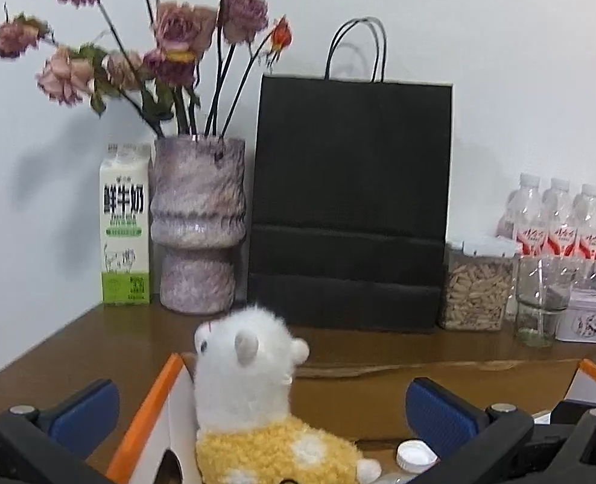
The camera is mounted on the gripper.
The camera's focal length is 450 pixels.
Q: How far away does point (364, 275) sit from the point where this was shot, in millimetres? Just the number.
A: 579
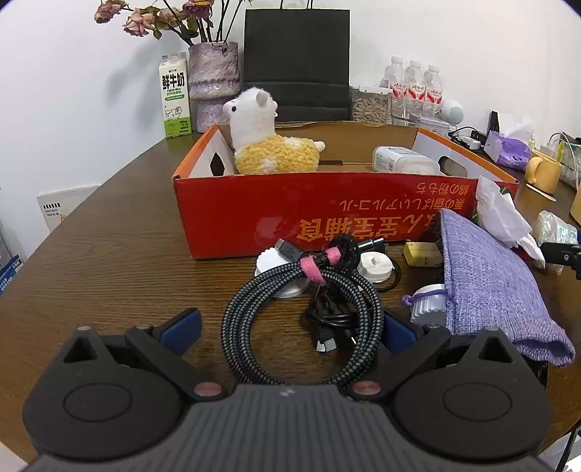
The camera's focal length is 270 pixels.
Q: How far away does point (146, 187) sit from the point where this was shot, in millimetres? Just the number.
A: 356
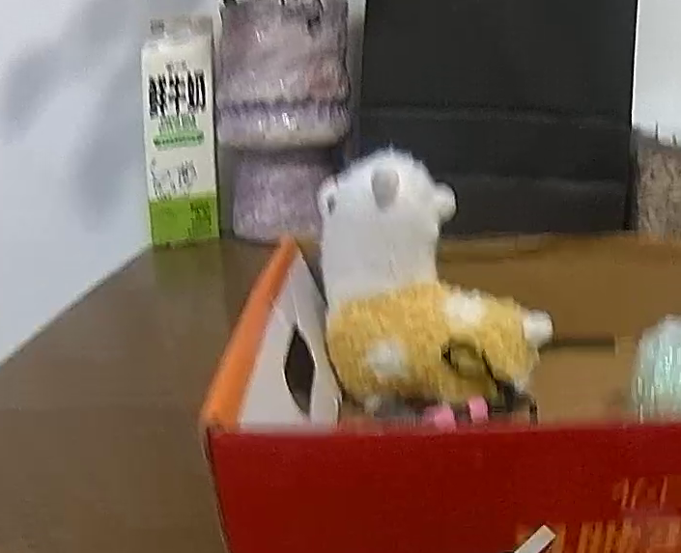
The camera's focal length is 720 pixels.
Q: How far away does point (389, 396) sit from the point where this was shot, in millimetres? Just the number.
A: 340
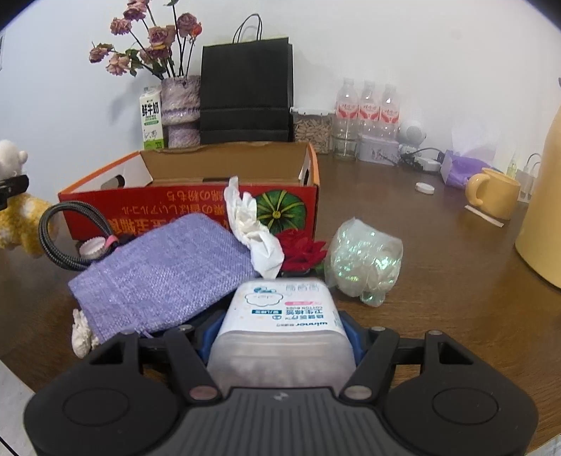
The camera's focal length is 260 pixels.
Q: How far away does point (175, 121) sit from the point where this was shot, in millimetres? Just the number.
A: 691
